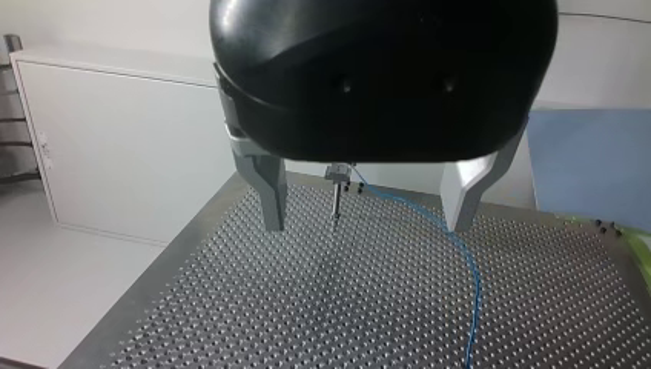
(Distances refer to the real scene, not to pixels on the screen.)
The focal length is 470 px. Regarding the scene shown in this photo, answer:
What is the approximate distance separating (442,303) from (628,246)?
44.6 cm

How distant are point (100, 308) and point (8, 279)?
1.304 ft

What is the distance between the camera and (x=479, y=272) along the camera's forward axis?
0.790 metres

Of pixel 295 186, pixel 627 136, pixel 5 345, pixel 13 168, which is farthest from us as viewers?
pixel 13 168

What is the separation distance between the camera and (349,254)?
805 mm

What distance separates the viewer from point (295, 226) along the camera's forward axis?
34.20 inches

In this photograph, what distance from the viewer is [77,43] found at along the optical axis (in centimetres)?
177.3

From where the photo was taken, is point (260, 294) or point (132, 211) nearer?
point (260, 294)

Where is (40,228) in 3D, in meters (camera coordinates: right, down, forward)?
(-1.197, 0.121, 1.933)

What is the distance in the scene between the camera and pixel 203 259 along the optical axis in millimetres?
764

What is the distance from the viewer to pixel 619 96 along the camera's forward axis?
1.415 m

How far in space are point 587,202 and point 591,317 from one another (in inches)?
16.83

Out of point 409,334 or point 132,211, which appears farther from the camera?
point 132,211

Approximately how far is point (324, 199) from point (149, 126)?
0.934 meters

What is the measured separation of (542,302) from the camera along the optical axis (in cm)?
73.6

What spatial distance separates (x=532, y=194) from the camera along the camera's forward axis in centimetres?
143.3

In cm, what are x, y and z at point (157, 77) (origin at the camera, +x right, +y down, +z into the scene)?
(-56.6, -39.6, 152.7)

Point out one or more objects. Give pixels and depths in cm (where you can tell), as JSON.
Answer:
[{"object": "thin post", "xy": [335, 203], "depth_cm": 90.1}, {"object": "small clip", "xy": [335, 169]}]
